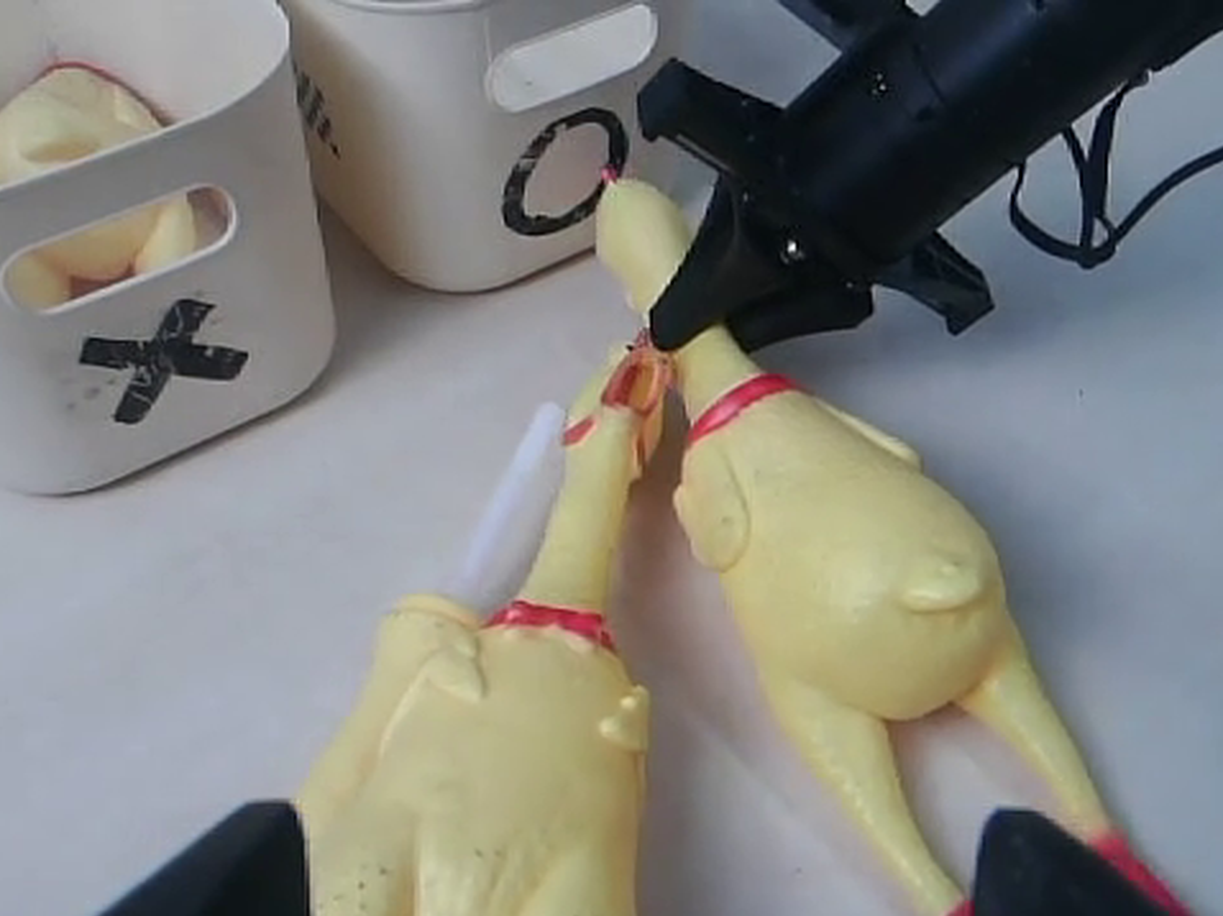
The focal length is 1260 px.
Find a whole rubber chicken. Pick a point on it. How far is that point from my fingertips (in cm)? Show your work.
Where the fingertips would meet: pixel (651, 892), depth ≈ 12.0 cm
Whole rubber chicken: pixel (860, 576), depth ≈ 39.1 cm
Ahead = object depth - fingertip depth = 39.1 - 12.0 = 27.1 cm
Right of the fingertips ≈ 6.9 cm
Down from the fingertips ≈ -2.6 cm
Distance = √(ahead² + right² + down²) = √(27.1² + 6.9² + (-2.6)²) = 28.1 cm
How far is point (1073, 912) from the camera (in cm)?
9.6
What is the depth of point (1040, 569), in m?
0.482
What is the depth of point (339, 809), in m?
0.386
